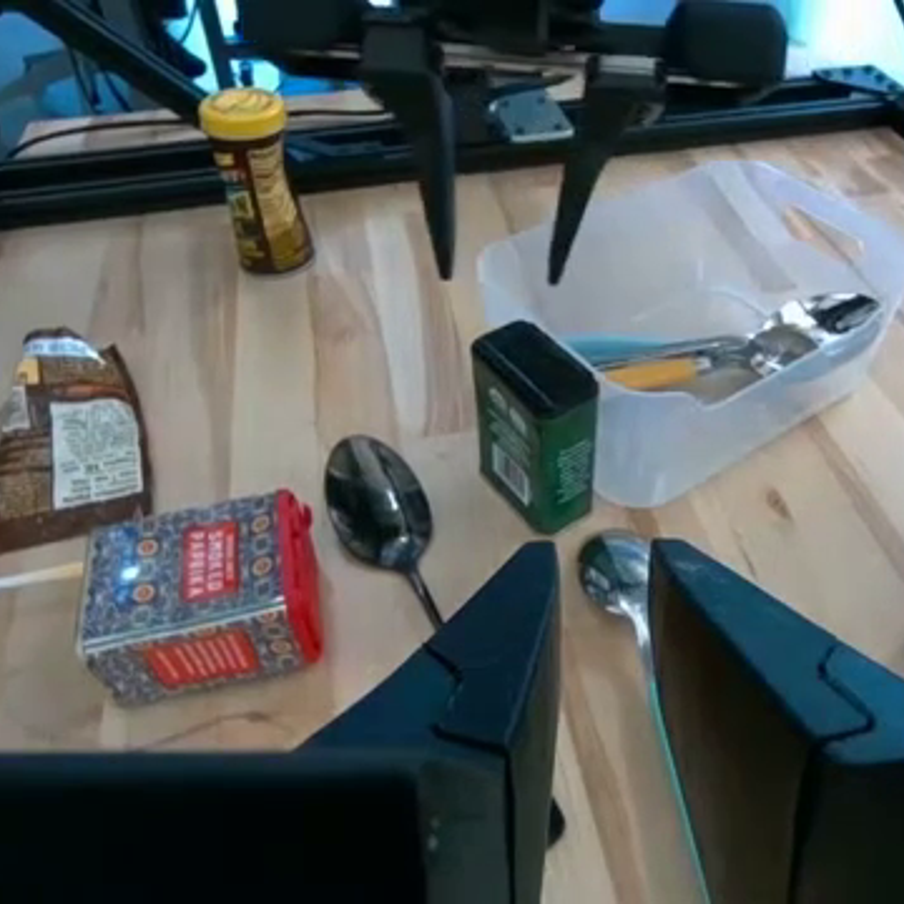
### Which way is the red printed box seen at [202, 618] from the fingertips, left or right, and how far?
13.5 centimeters left

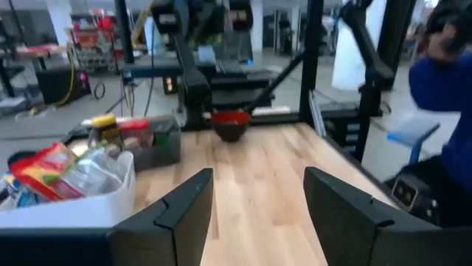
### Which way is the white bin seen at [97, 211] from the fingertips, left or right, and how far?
21.6 centimeters left

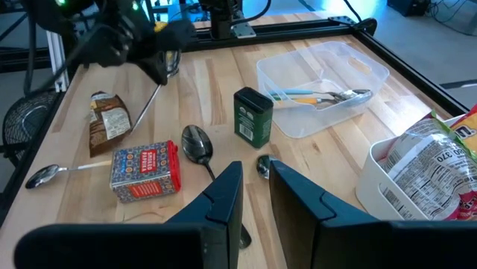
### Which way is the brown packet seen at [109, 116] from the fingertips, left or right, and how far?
23.2 centimeters left

